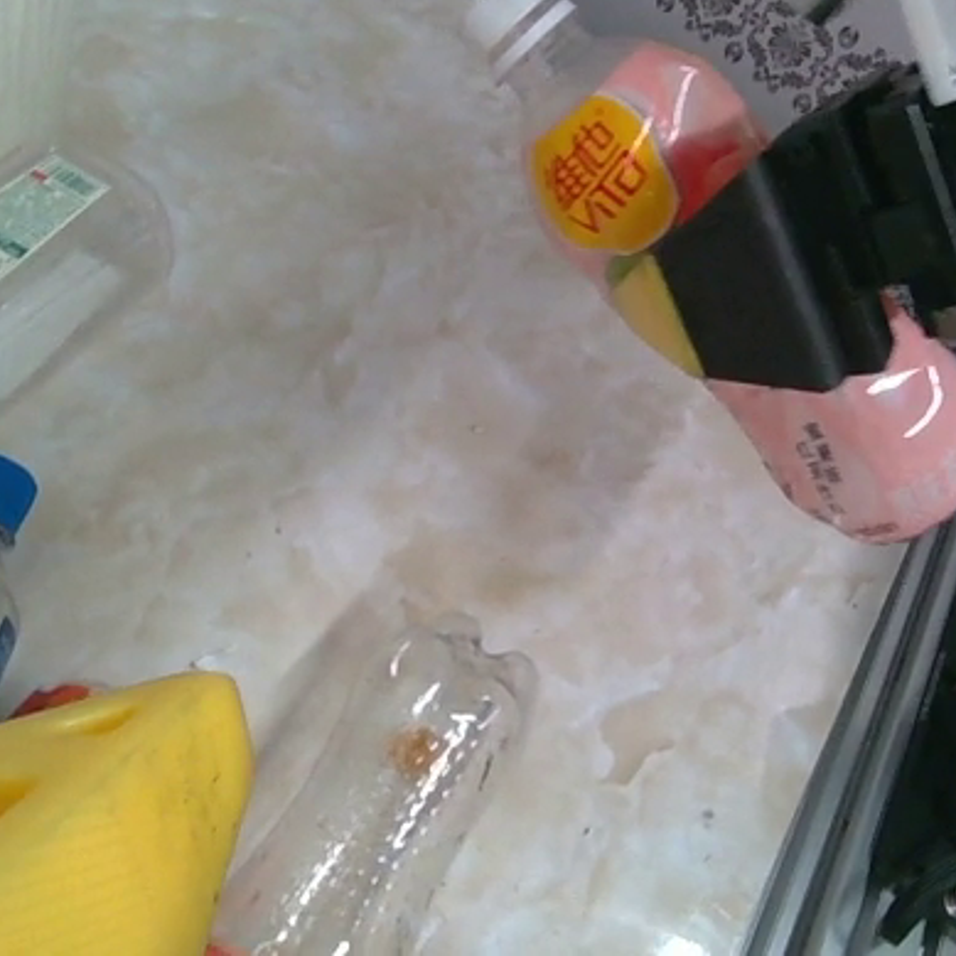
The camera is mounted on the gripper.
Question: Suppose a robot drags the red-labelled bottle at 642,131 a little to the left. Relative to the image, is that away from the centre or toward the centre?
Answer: Toward the centre

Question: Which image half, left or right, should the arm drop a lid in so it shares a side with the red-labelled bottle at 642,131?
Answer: Right

